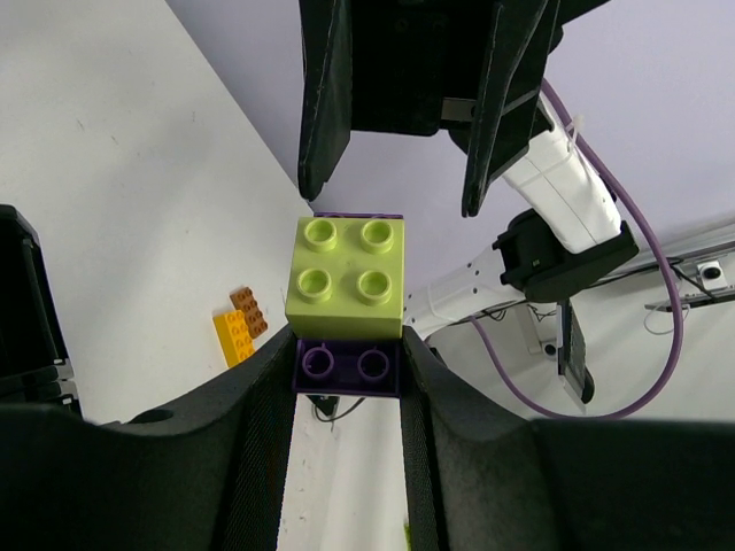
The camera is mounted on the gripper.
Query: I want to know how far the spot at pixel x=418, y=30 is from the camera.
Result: The camera is separated from the spot at pixel x=418, y=30 by 17.5cm.
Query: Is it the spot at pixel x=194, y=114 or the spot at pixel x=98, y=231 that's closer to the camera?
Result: Looking at the spot at pixel x=194, y=114 and the spot at pixel x=98, y=231, the camera sits closer to the spot at pixel x=98, y=231.
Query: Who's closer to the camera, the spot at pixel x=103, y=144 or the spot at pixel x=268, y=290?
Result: Of the spot at pixel x=103, y=144 and the spot at pixel x=268, y=290, nearest the camera position is the spot at pixel x=103, y=144.
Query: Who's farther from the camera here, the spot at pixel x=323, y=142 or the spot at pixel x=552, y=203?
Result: Given the spot at pixel x=323, y=142 and the spot at pixel x=552, y=203, the farther one from the lens is the spot at pixel x=552, y=203.
